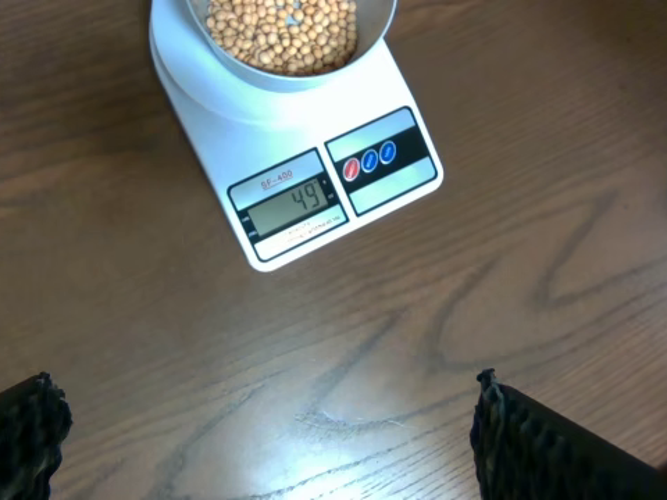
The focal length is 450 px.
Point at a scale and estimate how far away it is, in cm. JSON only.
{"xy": [318, 157], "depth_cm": 30.4}
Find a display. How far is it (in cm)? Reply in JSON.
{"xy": [296, 202], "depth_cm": 30.3}
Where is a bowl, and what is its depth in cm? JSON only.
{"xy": [268, 78], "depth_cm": 24.3}
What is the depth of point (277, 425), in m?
0.309
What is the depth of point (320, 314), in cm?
31.8
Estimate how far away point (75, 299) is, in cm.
30.0
